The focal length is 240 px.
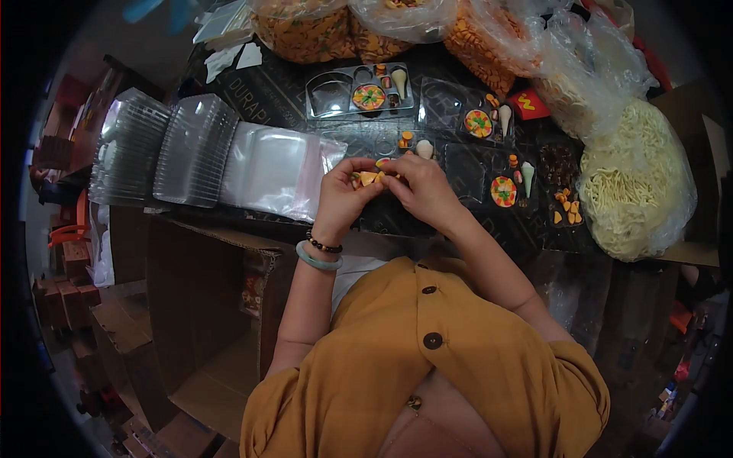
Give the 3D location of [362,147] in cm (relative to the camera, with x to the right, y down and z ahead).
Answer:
(-2.8, -14.3, 39.4)

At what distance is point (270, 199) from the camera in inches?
15.69

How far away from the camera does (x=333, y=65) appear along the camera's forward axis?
0.393 metres

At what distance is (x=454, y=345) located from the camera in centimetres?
20.3

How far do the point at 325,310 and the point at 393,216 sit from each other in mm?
188

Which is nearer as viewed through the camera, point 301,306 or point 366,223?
point 301,306

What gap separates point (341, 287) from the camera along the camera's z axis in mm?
481

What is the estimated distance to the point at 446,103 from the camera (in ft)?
1.293

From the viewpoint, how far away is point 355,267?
0.497 m

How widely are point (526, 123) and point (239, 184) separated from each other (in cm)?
60.0

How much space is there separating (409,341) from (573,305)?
0.869 metres

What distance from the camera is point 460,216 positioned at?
0.295 m

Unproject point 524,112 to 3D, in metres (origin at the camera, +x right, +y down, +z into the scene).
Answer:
(0.301, -0.240, 0.372)

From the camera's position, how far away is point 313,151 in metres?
0.376

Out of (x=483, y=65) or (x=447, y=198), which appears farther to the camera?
(x=483, y=65)

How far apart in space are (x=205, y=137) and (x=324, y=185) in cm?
25.0

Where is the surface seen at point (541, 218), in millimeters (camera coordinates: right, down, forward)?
(333, -21, 395)

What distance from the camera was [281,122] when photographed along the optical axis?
39.3 cm

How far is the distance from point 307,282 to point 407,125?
0.315m

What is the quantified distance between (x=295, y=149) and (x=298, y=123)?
0.178ft
